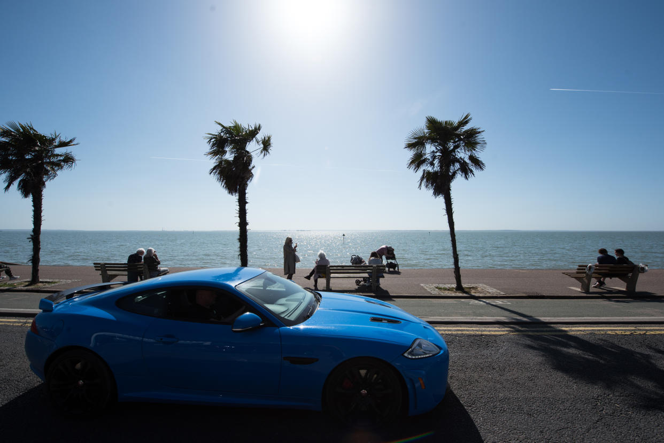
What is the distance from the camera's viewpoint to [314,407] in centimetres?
292

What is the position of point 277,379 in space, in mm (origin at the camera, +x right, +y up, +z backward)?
(-476, -1384, -2889)

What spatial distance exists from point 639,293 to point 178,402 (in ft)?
42.4

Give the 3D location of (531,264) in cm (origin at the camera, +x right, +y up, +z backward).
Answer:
(1849, -401, -3047)

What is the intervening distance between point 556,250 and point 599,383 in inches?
2326

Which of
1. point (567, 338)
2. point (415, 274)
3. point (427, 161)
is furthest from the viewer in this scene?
point (415, 274)

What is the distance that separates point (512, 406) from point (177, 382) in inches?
128

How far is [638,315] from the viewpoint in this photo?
23.5ft

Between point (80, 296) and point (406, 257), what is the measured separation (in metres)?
37.6

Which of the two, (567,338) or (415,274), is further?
(415,274)

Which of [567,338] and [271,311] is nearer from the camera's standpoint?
[271,311]

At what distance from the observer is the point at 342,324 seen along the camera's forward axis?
318 centimetres

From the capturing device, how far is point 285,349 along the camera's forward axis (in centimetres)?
289

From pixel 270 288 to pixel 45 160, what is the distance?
13849 mm

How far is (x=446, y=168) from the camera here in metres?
11.8

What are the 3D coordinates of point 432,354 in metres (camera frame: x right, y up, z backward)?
(0.92, -1.21, -3.02)

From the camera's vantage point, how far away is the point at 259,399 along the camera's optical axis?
9.65 feet

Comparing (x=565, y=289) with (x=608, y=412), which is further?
(x=565, y=289)

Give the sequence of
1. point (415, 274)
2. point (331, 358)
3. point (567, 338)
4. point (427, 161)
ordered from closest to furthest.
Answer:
point (331, 358), point (567, 338), point (427, 161), point (415, 274)

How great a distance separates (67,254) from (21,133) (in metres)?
41.2

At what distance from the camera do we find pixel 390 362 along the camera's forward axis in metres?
2.86

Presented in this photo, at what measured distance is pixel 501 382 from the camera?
3826 millimetres

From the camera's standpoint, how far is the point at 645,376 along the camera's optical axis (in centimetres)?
395
